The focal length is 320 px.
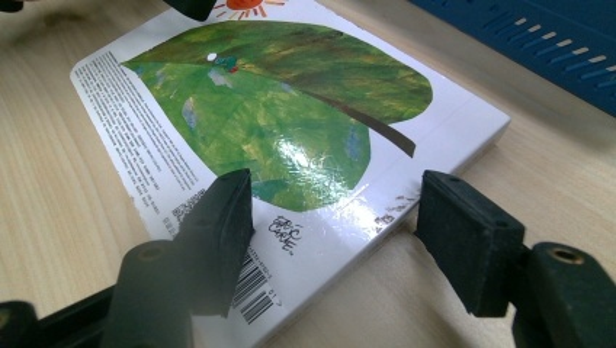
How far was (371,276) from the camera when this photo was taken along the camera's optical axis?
0.366 ft

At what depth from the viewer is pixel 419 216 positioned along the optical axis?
0.307 feet

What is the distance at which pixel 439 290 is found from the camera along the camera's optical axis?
10.6cm

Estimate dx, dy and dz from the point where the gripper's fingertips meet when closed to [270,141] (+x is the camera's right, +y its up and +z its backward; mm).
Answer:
(-22, 18, -4)

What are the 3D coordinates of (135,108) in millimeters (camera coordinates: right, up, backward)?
(-86, 33, -158)

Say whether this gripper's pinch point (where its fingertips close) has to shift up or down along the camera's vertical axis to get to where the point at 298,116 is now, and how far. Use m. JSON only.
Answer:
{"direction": "up", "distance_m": 0.028}

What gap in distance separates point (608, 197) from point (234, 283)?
0.132 meters

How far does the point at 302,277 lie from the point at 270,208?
0.024m

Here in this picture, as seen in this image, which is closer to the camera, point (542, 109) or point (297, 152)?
point (297, 152)

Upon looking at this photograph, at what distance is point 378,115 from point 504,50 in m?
0.079

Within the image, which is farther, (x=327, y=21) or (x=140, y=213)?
(x=327, y=21)

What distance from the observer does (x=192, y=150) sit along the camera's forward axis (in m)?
0.128

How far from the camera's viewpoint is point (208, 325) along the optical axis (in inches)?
3.31

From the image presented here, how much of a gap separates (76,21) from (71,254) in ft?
0.565

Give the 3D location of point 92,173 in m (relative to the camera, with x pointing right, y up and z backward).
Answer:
(-0.103, 0.000, -0.150)

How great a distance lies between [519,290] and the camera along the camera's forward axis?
6.4 cm

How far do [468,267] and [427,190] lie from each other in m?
0.023

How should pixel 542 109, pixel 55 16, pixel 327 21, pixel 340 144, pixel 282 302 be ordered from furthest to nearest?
1. pixel 55 16
2. pixel 327 21
3. pixel 542 109
4. pixel 340 144
5. pixel 282 302

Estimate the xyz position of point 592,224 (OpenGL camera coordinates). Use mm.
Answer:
(99, -18, -109)

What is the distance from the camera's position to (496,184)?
0.120 m

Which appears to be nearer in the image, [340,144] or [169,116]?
[340,144]

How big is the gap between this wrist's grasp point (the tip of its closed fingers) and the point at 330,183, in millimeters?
12

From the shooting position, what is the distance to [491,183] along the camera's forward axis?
0.120 metres

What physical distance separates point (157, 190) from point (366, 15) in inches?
5.63

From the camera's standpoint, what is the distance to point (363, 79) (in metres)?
0.139

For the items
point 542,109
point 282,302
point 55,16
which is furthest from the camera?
point 55,16

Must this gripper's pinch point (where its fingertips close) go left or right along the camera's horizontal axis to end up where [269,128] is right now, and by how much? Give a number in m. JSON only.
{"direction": "left", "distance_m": 0.023}
